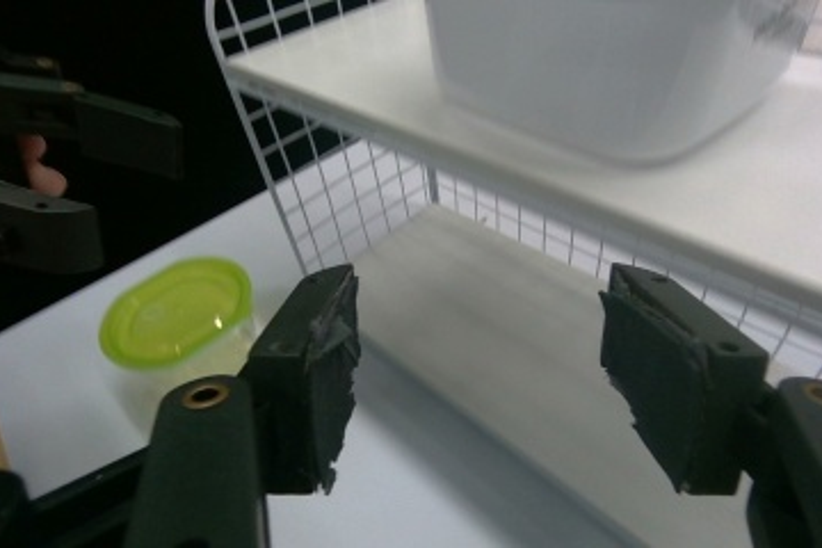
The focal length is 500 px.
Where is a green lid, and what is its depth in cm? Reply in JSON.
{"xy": [190, 302], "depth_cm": 35.6}
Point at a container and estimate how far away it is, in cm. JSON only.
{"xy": [619, 76], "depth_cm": 14.0}
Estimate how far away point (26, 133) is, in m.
0.212
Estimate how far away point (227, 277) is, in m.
0.366
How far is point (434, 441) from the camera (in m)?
0.318
